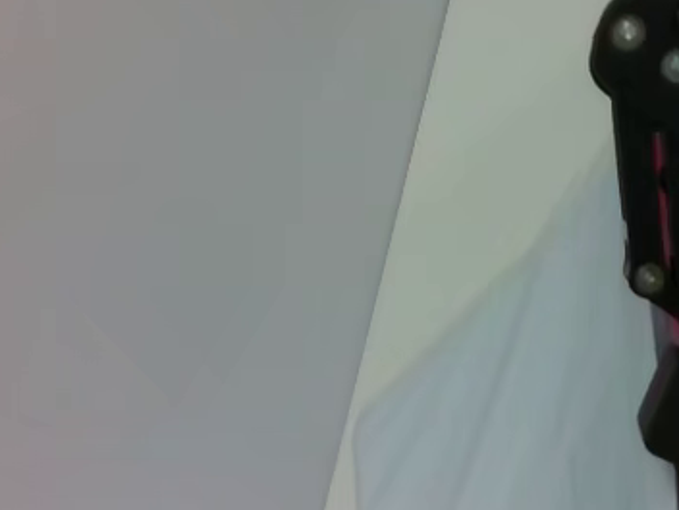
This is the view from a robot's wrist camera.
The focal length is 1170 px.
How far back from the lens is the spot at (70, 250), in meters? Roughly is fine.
0.43 m

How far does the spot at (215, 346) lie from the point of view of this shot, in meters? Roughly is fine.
0.46 m

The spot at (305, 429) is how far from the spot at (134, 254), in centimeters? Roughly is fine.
10 cm

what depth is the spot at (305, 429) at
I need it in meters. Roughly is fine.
0.48 m

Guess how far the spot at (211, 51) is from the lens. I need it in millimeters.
488 mm

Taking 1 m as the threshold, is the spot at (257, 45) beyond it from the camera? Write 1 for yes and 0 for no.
0

